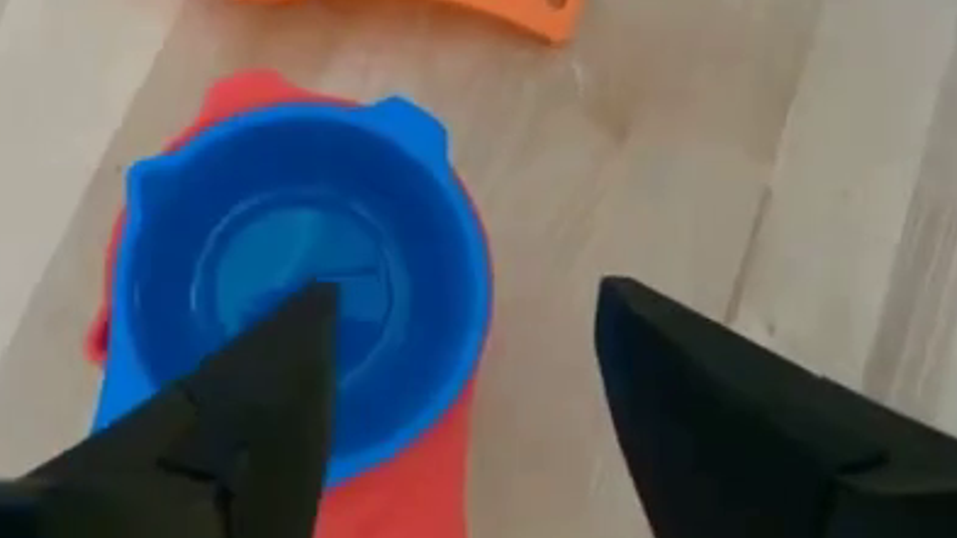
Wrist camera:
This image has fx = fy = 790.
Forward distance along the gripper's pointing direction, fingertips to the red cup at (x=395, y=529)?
approximately 3.1 centimeters

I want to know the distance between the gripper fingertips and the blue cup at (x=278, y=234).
approximately 8.9 centimeters

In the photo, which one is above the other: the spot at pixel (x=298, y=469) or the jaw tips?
the jaw tips

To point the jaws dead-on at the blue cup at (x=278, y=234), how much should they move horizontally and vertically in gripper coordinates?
left: 4.0 centimeters, then down: 2.1 centimeters

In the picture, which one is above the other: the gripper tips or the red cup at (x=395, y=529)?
the gripper tips

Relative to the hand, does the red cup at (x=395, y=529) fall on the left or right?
left

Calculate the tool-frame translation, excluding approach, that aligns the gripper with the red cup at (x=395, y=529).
left: 1.1 centimeters, then down: 6.7 centimeters

